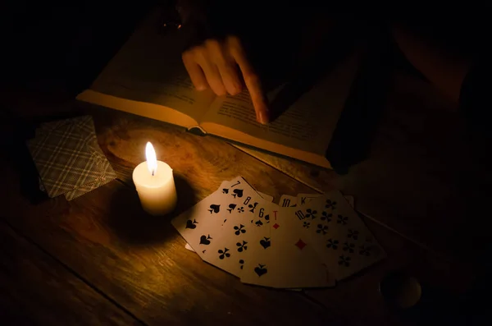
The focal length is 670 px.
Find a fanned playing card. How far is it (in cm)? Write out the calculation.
Location: (285, 256)
Edge pixels: (264, 207), (303, 286)
Size in the image = √((303 - 264)² + (286 - 207)²) = 88 px
True size ≈ 8.5 cm
Distance = focal length × true size / size in the image = 670 × 8.5 / 88 = 64.7 cm
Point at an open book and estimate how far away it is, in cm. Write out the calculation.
Location: (215, 115)
Edge pixels: (102, 73), (335, 125)
Size in the image = √((335 - 102)² + (125 - 73)²) = 239 px
True size ≈ 26.4 cm
Distance = focal length × true size / size in the image = 670 × 26.4 / 239 = 74.0 cm
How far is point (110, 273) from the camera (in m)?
0.636
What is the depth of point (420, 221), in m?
0.667
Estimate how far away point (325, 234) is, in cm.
65.3
